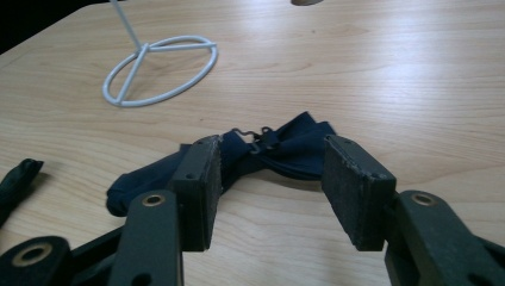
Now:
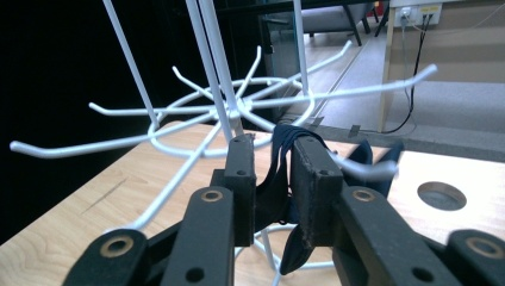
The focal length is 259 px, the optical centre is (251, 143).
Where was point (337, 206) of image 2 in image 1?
on the gripper
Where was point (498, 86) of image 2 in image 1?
out of view
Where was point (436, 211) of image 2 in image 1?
[300, 7]
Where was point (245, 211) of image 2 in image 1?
on the gripper
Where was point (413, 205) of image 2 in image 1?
[283, 8]
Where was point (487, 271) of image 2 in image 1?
on the gripper
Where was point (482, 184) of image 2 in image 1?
out of view
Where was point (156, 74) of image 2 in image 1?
out of view
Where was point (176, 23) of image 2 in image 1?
out of view
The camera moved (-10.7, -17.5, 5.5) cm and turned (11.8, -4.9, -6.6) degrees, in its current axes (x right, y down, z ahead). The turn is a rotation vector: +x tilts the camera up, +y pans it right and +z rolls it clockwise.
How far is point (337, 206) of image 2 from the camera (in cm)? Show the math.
Match in image 1: it moves with the camera, so can't triangulate
Depth by eye ≈ 7.4 cm
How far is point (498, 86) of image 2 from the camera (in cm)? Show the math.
Match in image 1: out of view, so can't triangulate
Depth by eye ≈ 165.5 cm
